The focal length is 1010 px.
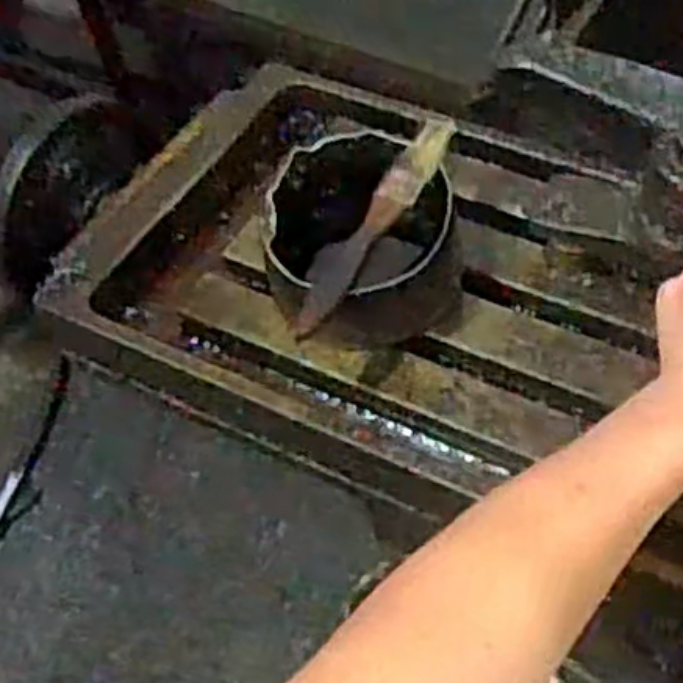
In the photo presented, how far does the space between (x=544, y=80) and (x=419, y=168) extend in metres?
0.148

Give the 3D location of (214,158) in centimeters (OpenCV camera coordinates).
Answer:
(-8.2, -12.1, 67.1)

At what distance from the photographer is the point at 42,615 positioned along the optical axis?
1432 mm

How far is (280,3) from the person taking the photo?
1.636 m

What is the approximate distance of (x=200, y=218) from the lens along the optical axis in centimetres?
66.1

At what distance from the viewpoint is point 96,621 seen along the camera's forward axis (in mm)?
1424

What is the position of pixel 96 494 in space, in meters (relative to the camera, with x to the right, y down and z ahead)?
(-0.341, 0.213, 1.486)

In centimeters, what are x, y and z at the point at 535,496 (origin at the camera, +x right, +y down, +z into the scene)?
(6.8, 5.4, 35.1)

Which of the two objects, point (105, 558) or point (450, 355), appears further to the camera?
point (105, 558)

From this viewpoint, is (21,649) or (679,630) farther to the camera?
(21,649)

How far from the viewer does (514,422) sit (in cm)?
50.1

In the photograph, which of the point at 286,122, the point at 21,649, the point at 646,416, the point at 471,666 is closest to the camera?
the point at 471,666

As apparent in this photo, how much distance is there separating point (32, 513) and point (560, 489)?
1243 millimetres

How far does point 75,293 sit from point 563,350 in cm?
28.5

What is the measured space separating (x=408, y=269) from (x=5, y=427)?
3.723 ft

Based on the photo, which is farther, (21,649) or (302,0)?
(302,0)

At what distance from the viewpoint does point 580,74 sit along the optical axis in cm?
62.1

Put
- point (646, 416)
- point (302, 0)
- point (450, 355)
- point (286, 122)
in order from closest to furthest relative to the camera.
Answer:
point (646, 416), point (450, 355), point (286, 122), point (302, 0)

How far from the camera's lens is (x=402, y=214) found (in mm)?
523

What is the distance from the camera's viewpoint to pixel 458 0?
4.875 feet

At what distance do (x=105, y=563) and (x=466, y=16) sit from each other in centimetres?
94.3

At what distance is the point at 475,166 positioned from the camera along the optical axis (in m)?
0.604

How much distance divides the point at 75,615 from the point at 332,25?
3.125 ft
